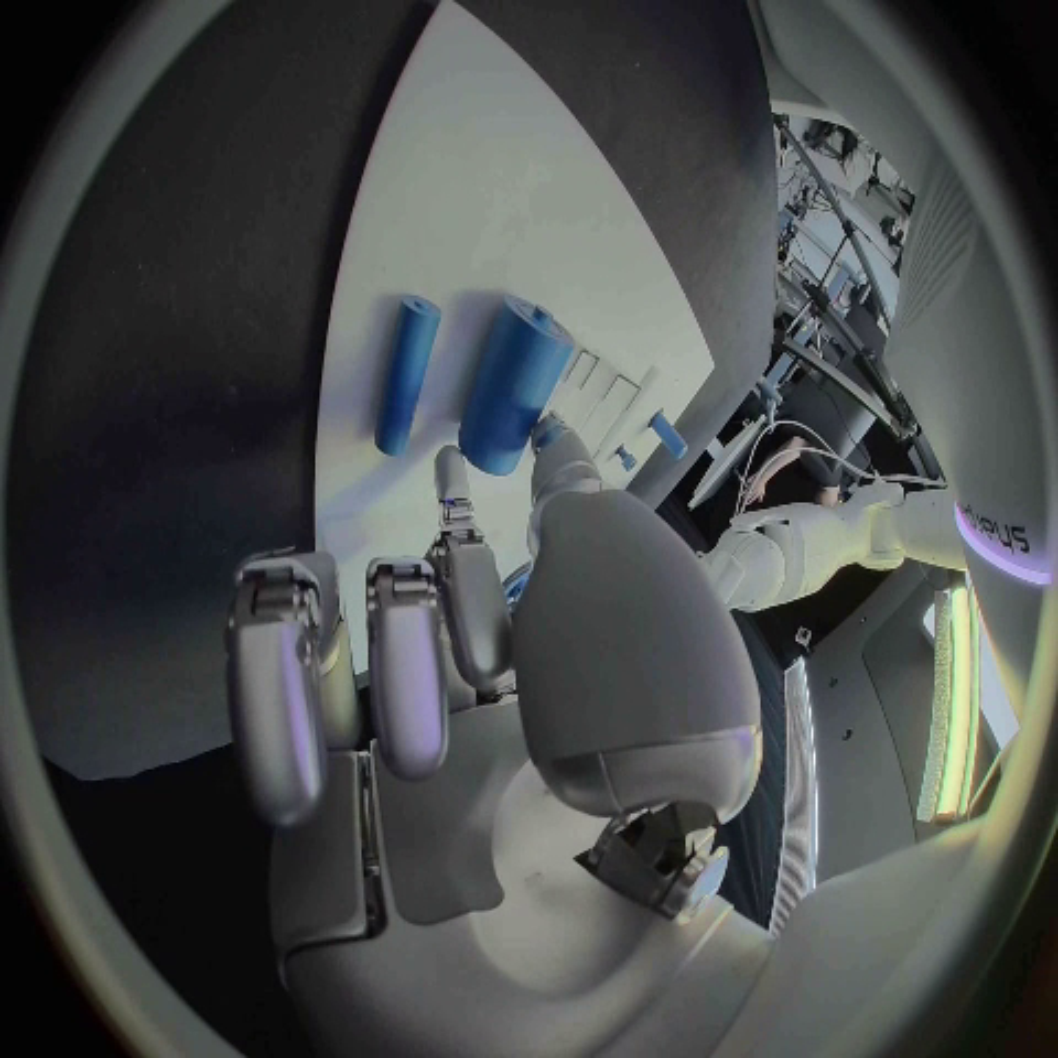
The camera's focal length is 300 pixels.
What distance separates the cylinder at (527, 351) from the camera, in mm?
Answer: approx. 104 mm
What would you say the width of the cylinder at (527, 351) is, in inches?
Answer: approx. 1.2 in
